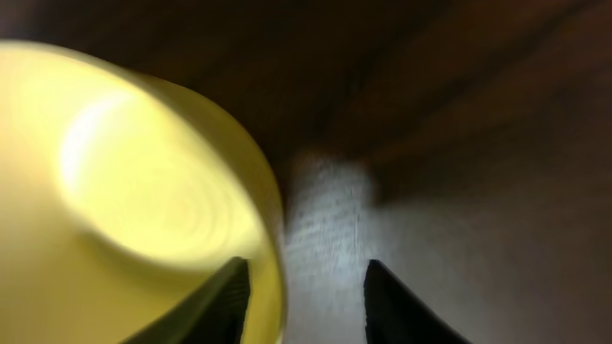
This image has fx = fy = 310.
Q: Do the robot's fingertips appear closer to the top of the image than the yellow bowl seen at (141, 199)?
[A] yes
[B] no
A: [B] no
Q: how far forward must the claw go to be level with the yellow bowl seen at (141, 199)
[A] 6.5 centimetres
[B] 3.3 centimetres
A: [B] 3.3 centimetres
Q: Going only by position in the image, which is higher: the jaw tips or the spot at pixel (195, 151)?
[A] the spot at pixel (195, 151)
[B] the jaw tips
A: [A] the spot at pixel (195, 151)
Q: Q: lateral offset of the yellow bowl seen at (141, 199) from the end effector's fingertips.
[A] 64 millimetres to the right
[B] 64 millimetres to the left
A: [B] 64 millimetres to the left
